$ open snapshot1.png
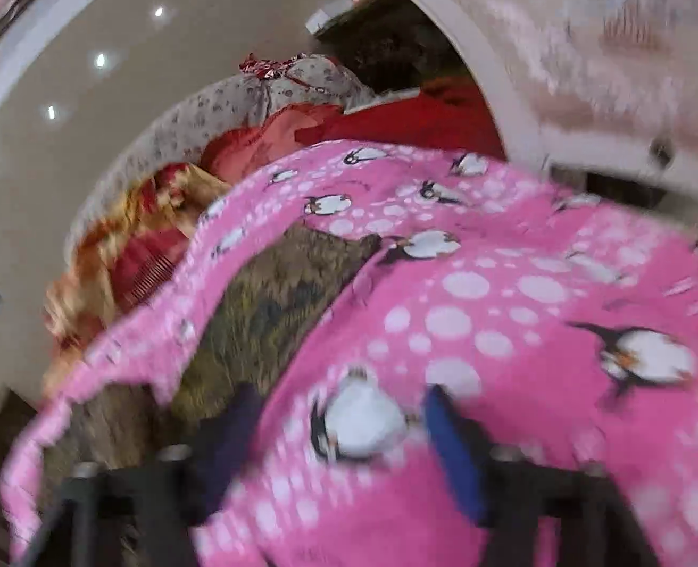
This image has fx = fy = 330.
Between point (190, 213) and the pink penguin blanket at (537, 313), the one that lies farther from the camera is point (190, 213).
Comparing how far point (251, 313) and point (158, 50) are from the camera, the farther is point (158, 50).
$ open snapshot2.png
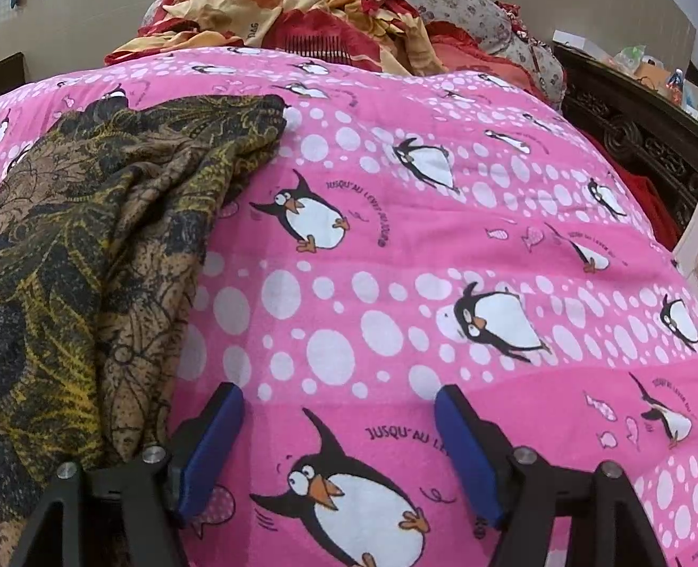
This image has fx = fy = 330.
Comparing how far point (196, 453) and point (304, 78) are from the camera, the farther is point (304, 78).
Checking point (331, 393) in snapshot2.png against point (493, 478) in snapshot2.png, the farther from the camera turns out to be point (331, 393) in snapshot2.png.
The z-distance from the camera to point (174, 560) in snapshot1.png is 3.7cm.
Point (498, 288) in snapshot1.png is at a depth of 14.4cm.
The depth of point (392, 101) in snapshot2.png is 24.2cm.
